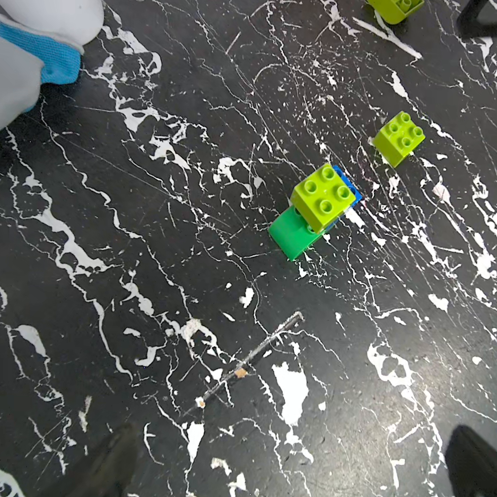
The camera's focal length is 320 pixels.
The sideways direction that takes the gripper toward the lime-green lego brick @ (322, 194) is right.
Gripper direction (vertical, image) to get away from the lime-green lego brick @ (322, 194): down.
